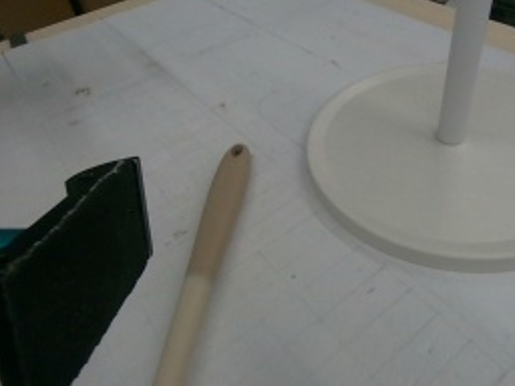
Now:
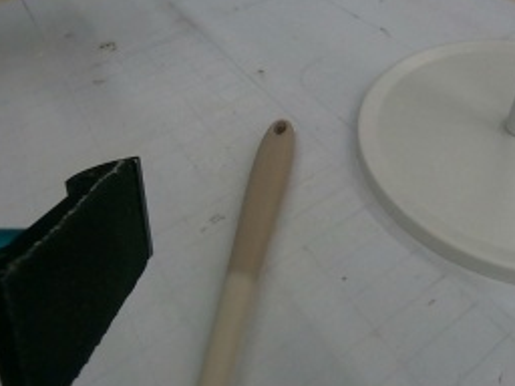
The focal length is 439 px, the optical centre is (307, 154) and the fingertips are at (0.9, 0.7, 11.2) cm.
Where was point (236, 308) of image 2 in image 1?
[194, 307]
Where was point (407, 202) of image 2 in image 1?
[349, 205]
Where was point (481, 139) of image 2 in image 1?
[416, 149]
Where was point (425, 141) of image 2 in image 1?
[366, 154]
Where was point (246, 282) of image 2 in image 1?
[203, 284]
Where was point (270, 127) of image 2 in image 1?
[228, 151]
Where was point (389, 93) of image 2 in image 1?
[335, 115]
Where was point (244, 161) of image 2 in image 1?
[204, 182]
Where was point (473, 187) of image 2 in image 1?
[408, 190]
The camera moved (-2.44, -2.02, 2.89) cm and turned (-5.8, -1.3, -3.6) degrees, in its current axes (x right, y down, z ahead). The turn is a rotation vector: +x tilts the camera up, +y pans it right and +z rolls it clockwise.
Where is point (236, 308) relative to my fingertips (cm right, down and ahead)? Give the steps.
Same point in image 1: (194, 307)
Lens distortion: small
Without the rotation = (194, 307) rotated by (5.8, 1.3, 3.6) degrees = (200, 251)
Parallax in y = 251 − 308 = -57 px
Pixels from centre = 251 − 154 = 97 px
Depth = (focal length × move down − pixels from centre × move ahead) / parallax = (439 × (-2.02) − 97 × 2.89) / (-57) = (-886.78 − 280.33) / (-57) = -1167.11 / (-57) = 20.5 cm
Right of the camera = (x − centre x) × depth / focal length = (236 − 307) × 20.5 / 439 = -3.3 cm
Down from the camera = (y − centre y) × depth / focal length = (308 − 154) × 20.5 / 439 = 7.2 cm
From the fingertips = (right, down, depth) − fingertips = (-3.3, 7.2, 20.5) − (0.9, 0.7, 11.2) = (-4.2, 6.5, 9.3) cm
Between the fingers? no
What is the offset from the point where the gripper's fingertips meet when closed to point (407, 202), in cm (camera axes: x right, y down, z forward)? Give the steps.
Same point in image 1: (349, 205)
Lens distortion: small
Without the rotation = (349, 205) rotated by (5.8, 1.3, 3.6) degrees = (357, 163)
Parallax in x = 357 − 407 = -50 px
Pixels from centre = 357 − 307 = 50 px
Depth = (focal length × move right − pixels from centre × move ahead) / parallax = (439 × (-2.44) − 50 × 2.89) / (-50) = (-1071.16 − 144.5) / (-50) = -1215.66 / (-50) = 24.3 cm
Right of the camera = (x − centre x) × depth / focal length = (407 − 307) × 24.3 / 439 = 5.5 cm
Down from the camera = (y − centre y) × depth / focal length = (202 − 154) × 24.3 / 439 = 2.7 cm
From the fingertips = (right, down, depth) − fingertips = (5.5, 2.7, 24.3) − (0.9, 0.7, 11.2) = (4.6, 2.0, 13.1) cm
Between the fingers? no
